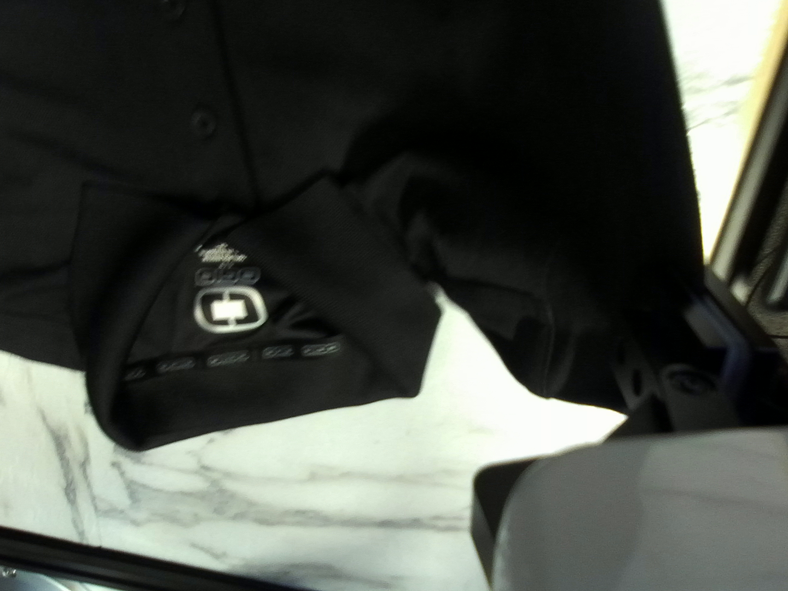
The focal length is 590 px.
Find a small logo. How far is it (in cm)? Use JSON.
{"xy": [230, 306], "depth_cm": 30.0}
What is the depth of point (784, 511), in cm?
6.7
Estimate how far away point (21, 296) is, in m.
0.313
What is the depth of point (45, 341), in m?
0.326
